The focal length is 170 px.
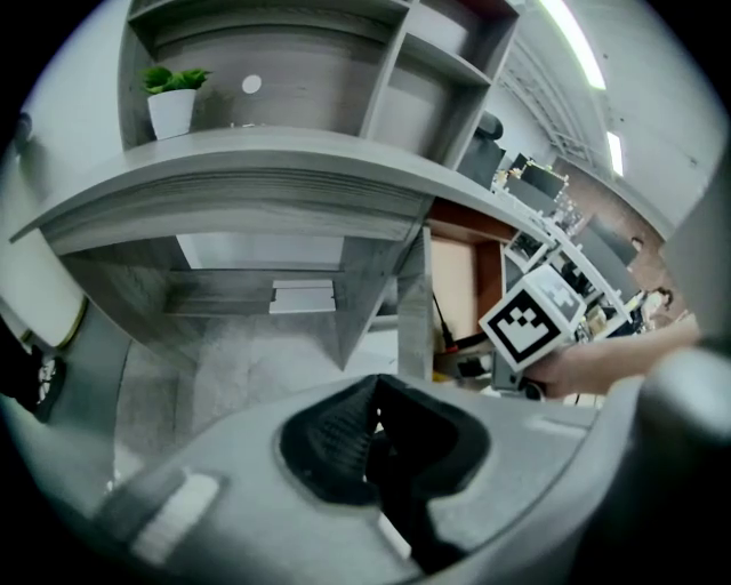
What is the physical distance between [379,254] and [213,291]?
525mm

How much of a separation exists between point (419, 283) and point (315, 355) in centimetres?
63.1

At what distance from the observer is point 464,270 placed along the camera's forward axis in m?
0.299

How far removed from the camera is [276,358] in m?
0.628

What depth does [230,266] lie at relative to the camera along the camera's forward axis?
578 mm

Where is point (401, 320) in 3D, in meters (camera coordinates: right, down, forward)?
(0.043, 0.046, 0.252)

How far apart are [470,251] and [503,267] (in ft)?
0.227

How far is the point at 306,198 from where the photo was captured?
0.445ft

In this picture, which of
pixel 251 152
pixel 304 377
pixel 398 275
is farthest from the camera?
pixel 304 377

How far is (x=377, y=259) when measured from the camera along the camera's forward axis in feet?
1.019

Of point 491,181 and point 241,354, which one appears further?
point 491,181

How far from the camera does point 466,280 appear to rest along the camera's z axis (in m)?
0.301

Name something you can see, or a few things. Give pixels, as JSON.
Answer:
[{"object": "small potted plant", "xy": [173, 106]}]

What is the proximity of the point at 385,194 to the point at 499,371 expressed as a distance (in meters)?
0.212

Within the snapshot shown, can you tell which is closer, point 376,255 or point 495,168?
point 376,255

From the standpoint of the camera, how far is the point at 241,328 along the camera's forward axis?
0.650 meters

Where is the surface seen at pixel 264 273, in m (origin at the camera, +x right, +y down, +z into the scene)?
(-0.354, -0.053, 0.509)

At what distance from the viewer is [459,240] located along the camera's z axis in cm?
28.9
